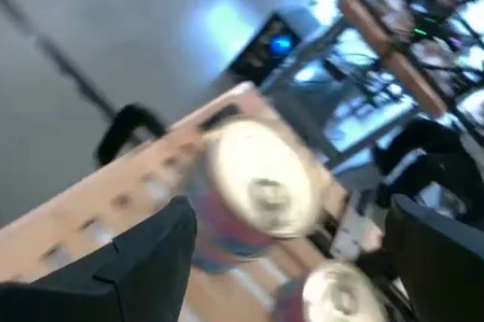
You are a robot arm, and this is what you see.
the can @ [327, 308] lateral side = right
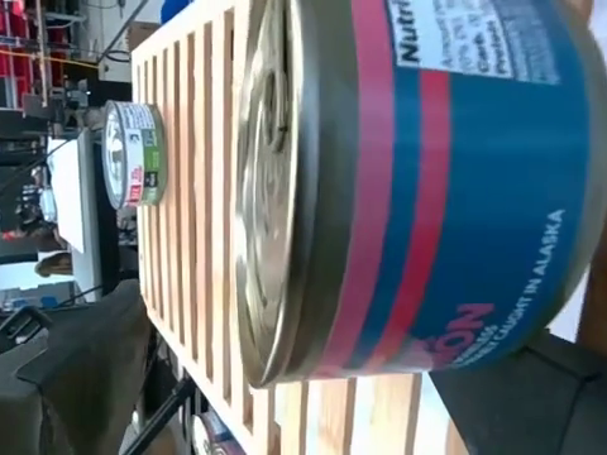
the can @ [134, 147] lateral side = left
